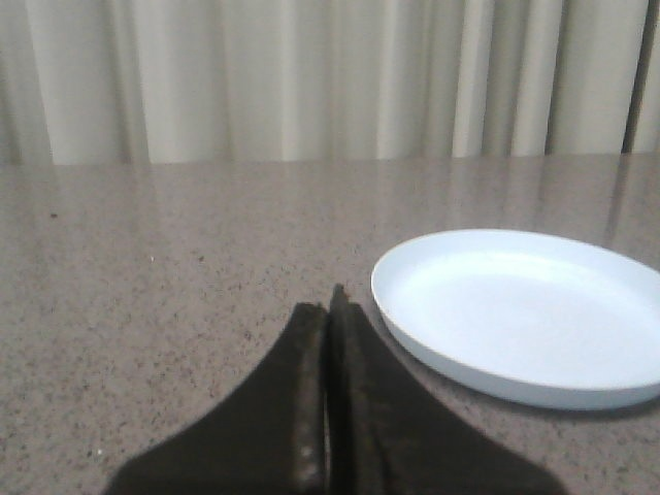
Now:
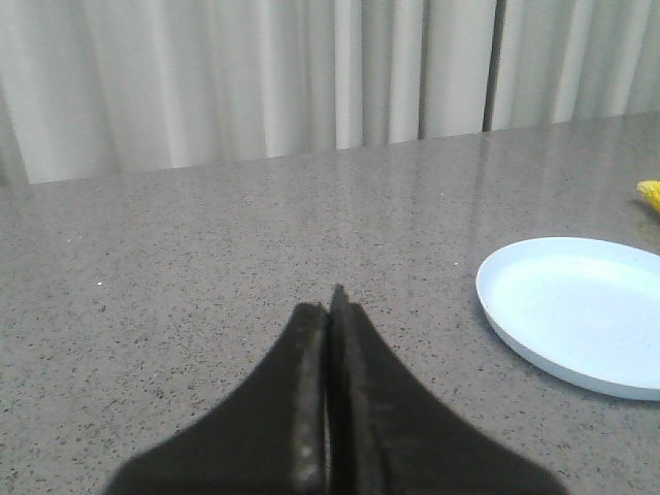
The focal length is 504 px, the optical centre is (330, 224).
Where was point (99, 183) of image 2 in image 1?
[212, 168]
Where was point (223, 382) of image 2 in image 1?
hidden
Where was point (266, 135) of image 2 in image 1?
[379, 138]
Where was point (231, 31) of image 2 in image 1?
[356, 28]
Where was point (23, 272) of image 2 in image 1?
[130, 225]
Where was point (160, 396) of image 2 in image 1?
[248, 336]
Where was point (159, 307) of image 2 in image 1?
[256, 263]
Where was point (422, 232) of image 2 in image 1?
[554, 229]
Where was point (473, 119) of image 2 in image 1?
[612, 138]
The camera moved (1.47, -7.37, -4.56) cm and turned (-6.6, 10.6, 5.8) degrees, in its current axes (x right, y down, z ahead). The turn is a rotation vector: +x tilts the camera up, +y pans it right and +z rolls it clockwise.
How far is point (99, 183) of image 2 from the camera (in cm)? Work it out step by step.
Same point in image 1: (212, 168)
Lens distortion: small
Corrected for the turn = (212, 168) rotated by (6.6, -10.6, -5.8) degrees = (96, 121)
Parallax in y = 121 − 183 = -62 px
Pixels from centre = 121 − 224 = -103 px
Depth = (focal length × move down − pixels from centre × move ahead) ÷ parallax = (504 × (-7.37) − (-103) × (-4.56)) ÷ (-62) = (-3714.48 − 469.68) ÷ (-62) = -4184.16 ÷ (-62) = 67.5 cm
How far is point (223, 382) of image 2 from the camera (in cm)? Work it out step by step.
Same point in image 1: hidden, so can't triangulate
Estimated depth ≈ 34.2 cm
